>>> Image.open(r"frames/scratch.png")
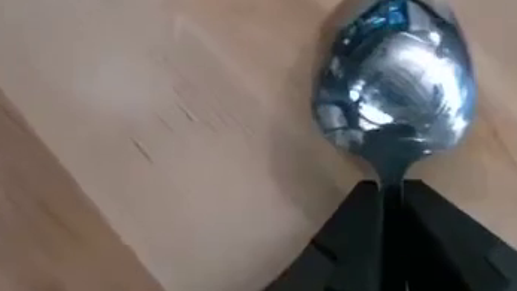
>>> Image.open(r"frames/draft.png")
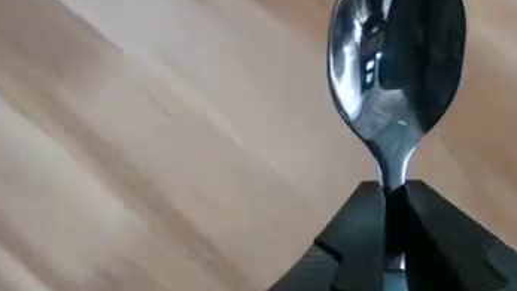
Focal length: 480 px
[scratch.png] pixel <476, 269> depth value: 63 mm
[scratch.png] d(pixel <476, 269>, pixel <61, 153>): 96 mm
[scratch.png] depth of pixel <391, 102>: 97 mm
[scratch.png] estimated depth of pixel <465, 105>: 98 mm
